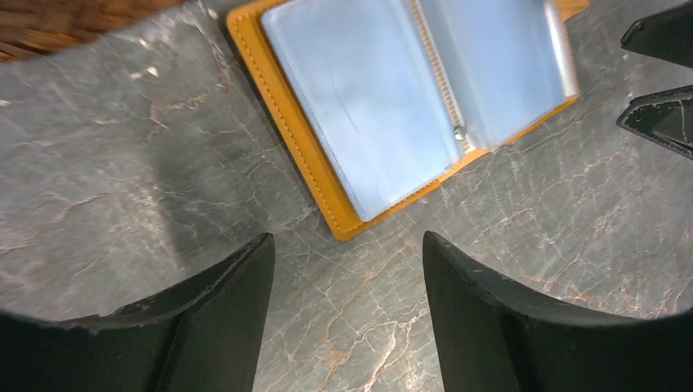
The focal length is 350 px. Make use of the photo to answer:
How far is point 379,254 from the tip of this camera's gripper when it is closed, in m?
0.03

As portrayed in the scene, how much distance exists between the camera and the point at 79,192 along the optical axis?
128mm

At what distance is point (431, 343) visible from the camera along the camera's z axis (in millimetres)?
197

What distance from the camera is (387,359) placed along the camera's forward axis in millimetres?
189

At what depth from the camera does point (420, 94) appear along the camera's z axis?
0.16 m

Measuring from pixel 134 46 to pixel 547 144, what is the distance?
8.15 inches

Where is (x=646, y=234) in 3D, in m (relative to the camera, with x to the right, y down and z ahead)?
(0.211, 0.027, 0.250)

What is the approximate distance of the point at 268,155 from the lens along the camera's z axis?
0.15 metres

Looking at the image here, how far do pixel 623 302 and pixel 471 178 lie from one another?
0.17 metres

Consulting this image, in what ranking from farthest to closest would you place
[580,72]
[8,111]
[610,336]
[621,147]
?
[621,147], [580,72], [8,111], [610,336]

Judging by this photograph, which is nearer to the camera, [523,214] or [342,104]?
[342,104]

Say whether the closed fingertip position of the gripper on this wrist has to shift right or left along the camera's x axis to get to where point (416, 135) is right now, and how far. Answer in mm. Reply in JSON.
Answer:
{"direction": "right", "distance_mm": 31}

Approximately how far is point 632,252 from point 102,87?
32.2cm

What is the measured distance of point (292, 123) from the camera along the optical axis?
143 millimetres

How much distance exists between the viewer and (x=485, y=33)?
0.528 ft

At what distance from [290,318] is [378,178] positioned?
7.8 centimetres

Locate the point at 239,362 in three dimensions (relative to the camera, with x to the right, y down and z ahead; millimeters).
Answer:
(-33, 49, 104)

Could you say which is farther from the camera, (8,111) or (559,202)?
(559,202)

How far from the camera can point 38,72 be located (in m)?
0.12

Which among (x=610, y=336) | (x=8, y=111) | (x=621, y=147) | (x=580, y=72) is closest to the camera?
(x=610, y=336)

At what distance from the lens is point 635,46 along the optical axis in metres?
0.18

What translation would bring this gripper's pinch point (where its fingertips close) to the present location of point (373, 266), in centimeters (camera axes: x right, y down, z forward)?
(1.2, 1.6, 2.7)

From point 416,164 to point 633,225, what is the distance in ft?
0.62

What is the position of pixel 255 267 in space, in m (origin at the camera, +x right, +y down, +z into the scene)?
(-0.033, 0.024, 0.120)

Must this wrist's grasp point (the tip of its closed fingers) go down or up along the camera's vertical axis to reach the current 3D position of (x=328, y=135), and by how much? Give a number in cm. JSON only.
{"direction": "up", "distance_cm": 4.4}

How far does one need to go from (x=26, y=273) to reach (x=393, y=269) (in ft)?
0.49
